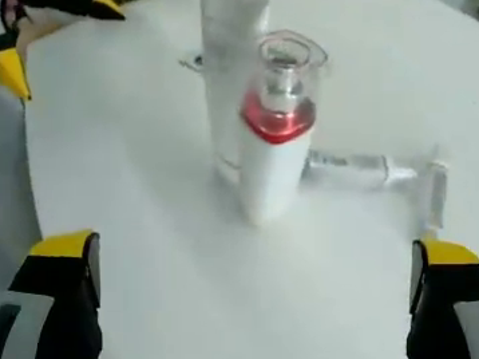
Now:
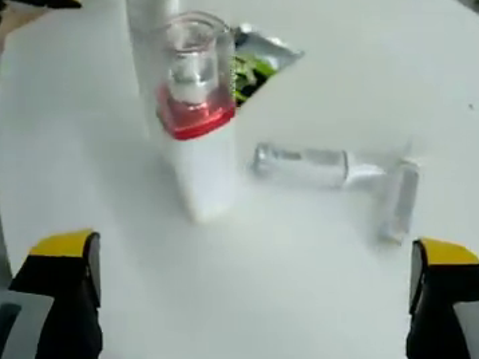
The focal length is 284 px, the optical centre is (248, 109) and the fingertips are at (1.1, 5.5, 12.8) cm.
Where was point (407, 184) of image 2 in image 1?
[438, 185]
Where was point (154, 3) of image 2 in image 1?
[241, 18]
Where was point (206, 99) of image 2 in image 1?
[294, 110]
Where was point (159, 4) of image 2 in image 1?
[250, 20]
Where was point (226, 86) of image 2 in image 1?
[308, 97]
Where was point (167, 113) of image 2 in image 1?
[258, 120]
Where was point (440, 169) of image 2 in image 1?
[462, 173]
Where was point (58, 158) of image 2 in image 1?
[100, 166]
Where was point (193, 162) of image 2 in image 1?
[270, 167]
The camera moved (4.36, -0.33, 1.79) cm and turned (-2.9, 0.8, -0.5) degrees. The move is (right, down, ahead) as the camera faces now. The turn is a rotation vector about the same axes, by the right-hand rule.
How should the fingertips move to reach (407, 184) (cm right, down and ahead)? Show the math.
In image 1: (438, 185)
Lens distortion: too large to triangulate
Depth by eye ≈ 22.2 cm
Right of the camera ≈ 14.5 cm
Down from the camera ≈ 6.8 cm
Offset = (right, down, depth) - fingertips = (14.5, 6.8, 22.2) - (1.1, 5.5, 12.8) = (13.4, 1.3, 9.4) cm
Would the fingertips close on that exact spot? no
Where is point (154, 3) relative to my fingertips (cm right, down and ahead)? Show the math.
In image 1: (241, 18)
Lens distortion: too large to triangulate
Depth by eye ≈ 13.9 cm
Right of the camera ≈ -5.0 cm
Down from the camera ≈ -5.7 cm
Offset = (right, down, depth) - fingertips = (-5.0, -5.7, 13.9) - (1.1, 5.5, 12.8) = (-6.1, -11.2, 1.1) cm
Would the fingertips close on that exact spot? no
